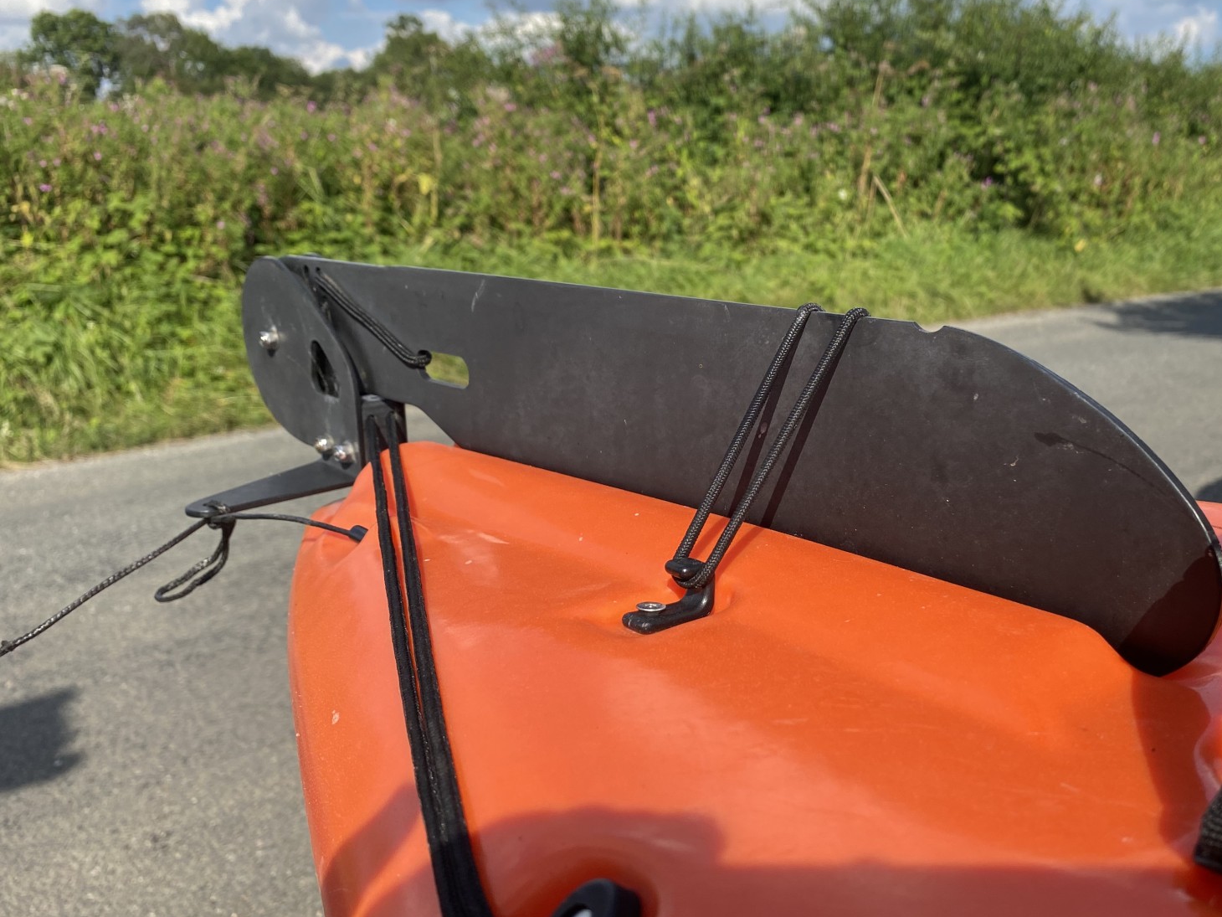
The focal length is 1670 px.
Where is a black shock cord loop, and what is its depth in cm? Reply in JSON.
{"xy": [768, 456], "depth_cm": 65.3}
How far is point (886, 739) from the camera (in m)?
0.514
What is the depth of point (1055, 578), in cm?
59.3
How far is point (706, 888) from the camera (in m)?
0.459
